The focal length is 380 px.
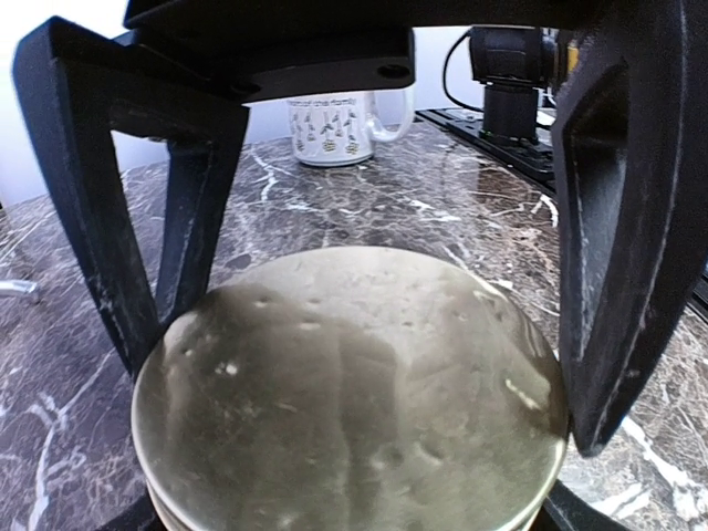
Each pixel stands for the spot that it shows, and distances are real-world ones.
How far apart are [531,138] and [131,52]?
1.276ft

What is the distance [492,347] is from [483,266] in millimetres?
148

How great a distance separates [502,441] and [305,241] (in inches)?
7.90

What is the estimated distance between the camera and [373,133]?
0.344 meters

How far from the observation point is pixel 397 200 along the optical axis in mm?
282

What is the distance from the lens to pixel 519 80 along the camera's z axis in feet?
1.017

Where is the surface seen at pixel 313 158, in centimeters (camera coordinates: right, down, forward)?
(-3.0, -10.2, 34.9)

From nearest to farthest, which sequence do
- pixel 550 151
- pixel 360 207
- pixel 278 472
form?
pixel 278 472 → pixel 360 207 → pixel 550 151

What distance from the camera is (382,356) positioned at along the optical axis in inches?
2.61

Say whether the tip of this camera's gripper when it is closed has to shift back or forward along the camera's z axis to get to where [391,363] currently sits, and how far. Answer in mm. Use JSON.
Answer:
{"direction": "back", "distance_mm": 27}

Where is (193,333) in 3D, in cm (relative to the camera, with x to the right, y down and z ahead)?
(-3.1, 1.4, 7.3)

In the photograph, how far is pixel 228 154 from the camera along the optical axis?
0.318 ft

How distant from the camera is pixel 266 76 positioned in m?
0.085

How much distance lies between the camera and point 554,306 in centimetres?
17.1

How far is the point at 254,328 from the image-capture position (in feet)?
0.243

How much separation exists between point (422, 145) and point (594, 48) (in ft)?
1.181

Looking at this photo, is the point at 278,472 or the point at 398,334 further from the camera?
the point at 398,334

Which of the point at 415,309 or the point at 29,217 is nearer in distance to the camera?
the point at 415,309

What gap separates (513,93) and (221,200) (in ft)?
1.142

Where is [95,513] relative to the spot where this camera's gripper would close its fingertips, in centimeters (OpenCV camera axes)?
(-9.2, 3.4, 0.3)

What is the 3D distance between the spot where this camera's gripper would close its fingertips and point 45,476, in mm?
128

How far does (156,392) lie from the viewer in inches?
2.38

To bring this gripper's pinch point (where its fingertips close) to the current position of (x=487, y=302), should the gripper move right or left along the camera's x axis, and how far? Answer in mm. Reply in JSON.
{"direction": "right", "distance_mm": 28}

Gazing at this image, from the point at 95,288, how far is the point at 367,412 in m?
0.054

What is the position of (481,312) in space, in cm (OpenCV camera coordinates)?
(2.8, 0.9, 7.5)

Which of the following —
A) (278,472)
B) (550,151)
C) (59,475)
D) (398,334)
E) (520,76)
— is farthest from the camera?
(550,151)

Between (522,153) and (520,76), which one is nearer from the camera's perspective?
(520,76)
